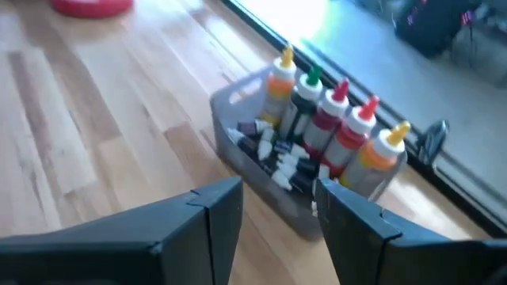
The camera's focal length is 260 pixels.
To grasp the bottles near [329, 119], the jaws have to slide right.
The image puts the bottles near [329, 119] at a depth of 0.29 m.
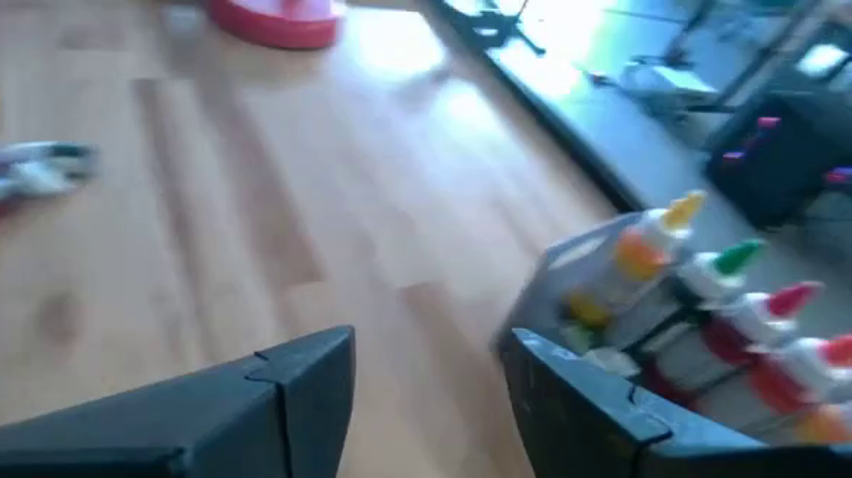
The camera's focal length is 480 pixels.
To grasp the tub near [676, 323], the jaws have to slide right.
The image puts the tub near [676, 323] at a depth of 0.31 m.
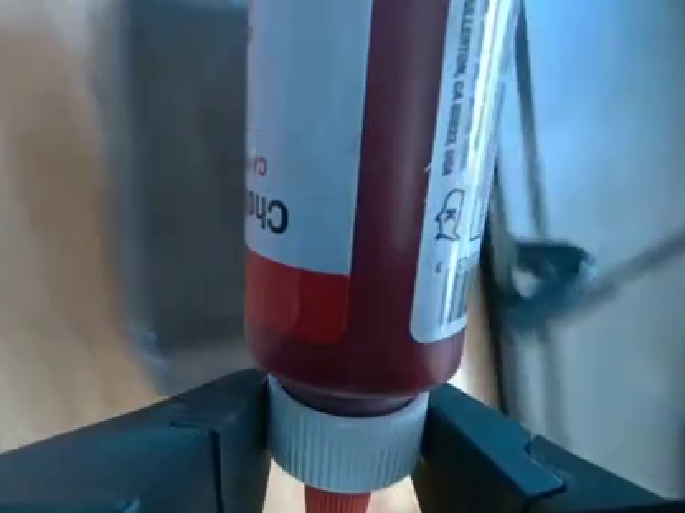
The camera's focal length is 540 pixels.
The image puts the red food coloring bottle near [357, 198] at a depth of 0.07 m.
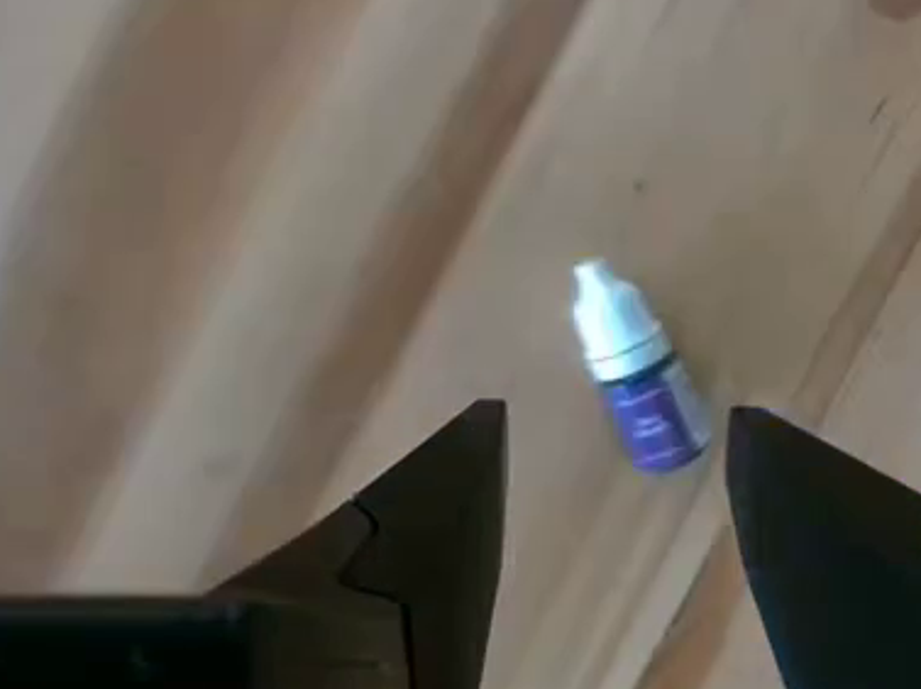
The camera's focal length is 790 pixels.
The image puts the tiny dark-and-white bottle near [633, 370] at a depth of 0.18 m.
